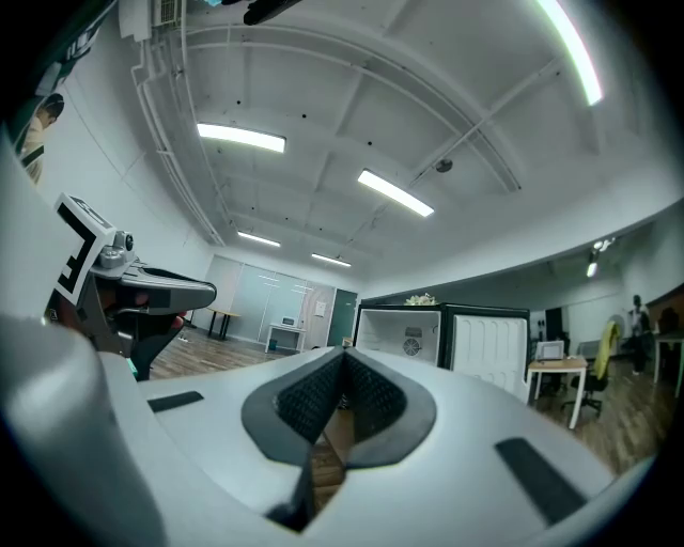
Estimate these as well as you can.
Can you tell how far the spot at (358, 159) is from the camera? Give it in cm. 231.0
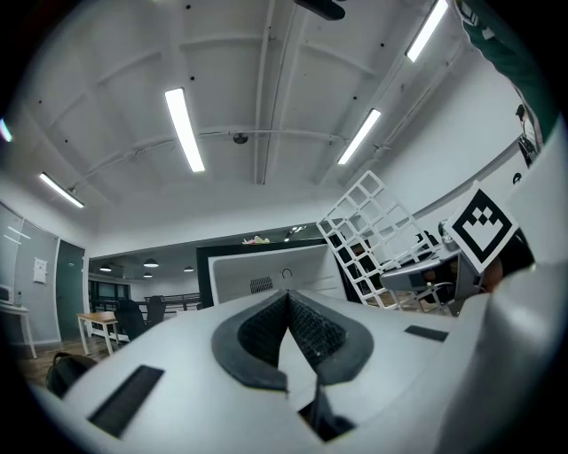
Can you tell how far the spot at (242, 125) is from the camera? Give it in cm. 190.7
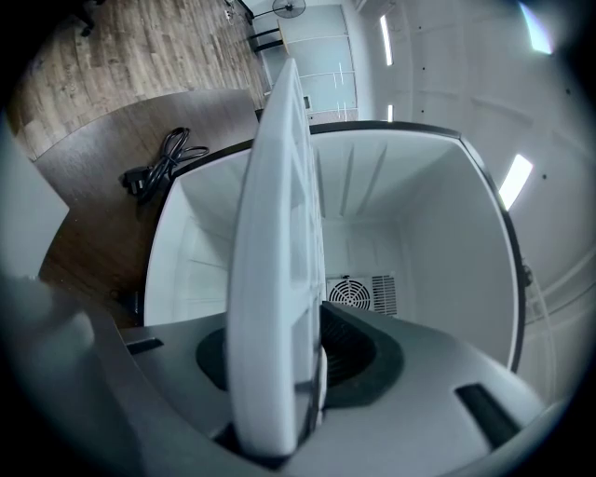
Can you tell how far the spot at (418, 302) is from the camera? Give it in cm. 20.9
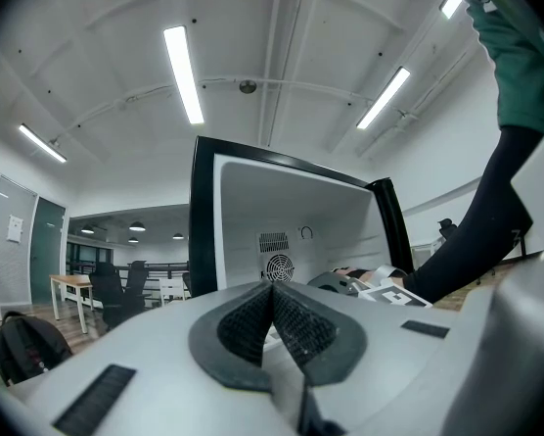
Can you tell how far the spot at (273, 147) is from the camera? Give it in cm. 299.8
